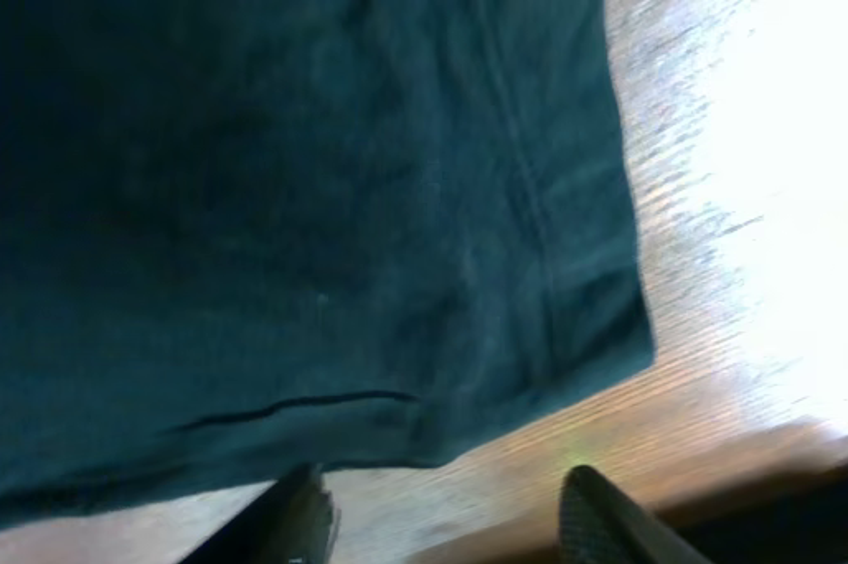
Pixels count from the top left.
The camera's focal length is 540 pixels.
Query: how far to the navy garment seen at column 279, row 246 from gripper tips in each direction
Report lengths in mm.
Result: left by 40, then up by 28, then forward by 51
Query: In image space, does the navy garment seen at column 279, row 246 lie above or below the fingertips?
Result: above
